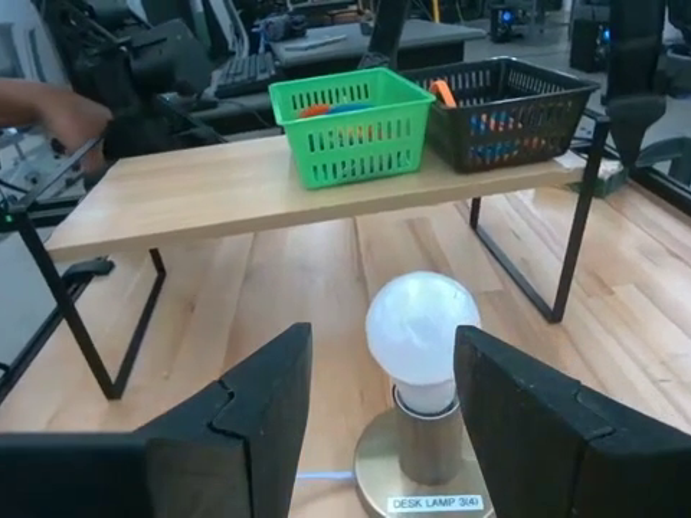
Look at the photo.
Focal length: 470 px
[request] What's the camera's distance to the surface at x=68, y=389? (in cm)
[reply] Close to 41.1 centimeters.
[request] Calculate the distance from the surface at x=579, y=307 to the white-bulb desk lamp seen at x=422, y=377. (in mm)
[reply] ~270 millimeters
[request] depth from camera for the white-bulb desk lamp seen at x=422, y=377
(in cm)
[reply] 22.6 centimeters, roughly.
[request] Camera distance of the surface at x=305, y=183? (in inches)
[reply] Estimated at 13.9 inches.
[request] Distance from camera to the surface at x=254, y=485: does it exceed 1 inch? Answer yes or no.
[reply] Yes.
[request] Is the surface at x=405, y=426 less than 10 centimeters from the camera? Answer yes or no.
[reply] No.
